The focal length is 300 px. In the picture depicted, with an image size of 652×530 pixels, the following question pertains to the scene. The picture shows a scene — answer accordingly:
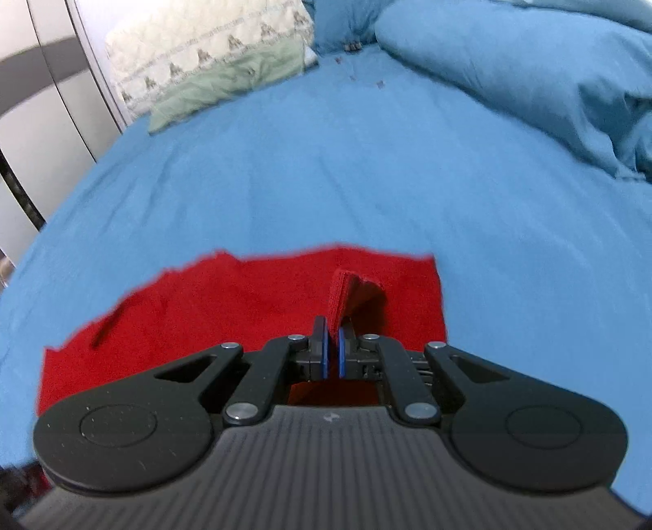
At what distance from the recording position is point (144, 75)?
1.011m

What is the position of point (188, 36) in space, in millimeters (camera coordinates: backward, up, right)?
(-954, 1008, -640)

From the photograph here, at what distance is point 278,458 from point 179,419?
23 millimetres

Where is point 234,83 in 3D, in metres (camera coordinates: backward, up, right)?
(-0.875, 0.616, -0.334)

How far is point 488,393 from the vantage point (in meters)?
0.062

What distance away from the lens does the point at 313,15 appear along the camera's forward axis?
0.973 metres

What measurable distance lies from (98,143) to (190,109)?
79.1 centimetres

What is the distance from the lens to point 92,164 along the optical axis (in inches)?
43.68

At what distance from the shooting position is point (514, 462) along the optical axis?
0.129ft

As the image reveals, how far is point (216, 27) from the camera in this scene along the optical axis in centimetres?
95.9

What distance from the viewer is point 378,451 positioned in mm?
49

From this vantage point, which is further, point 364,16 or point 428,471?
point 364,16

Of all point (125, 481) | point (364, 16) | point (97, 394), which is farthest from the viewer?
point (364, 16)

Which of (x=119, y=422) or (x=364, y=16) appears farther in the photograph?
(x=364, y=16)

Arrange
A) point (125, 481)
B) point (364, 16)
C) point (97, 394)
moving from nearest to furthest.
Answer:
point (125, 481) < point (97, 394) < point (364, 16)

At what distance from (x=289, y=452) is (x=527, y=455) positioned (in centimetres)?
4.5

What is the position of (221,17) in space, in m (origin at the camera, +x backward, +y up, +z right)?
(-0.934, 1.071, -0.483)

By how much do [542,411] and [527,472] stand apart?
2.0 cm

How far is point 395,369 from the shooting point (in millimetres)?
79

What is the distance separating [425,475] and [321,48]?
1295 mm

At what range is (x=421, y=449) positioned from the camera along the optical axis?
0.160ft

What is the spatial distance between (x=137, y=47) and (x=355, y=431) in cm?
163.9
